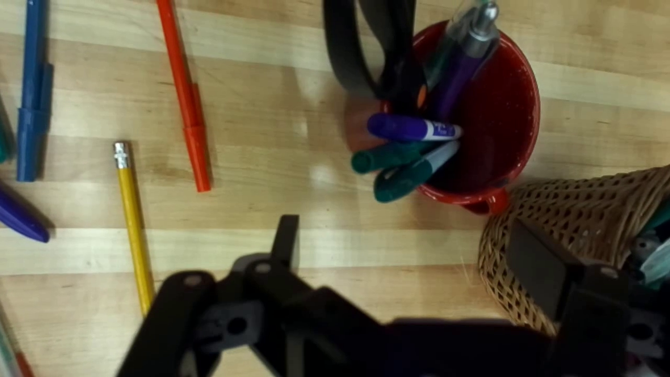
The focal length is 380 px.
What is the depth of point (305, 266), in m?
0.260
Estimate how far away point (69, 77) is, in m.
0.213
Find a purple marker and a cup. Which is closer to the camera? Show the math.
Purple marker: at (394, 127), depth: about 15.0 cm
Cup: at (496, 109), depth: about 22.5 cm
Depths: 15.0 < 22.5
Closer: purple marker
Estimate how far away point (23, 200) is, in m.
0.212
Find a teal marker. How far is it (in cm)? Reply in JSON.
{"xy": [399, 179], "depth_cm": 14.4}
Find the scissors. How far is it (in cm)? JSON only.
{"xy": [399, 88], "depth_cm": 14.4}
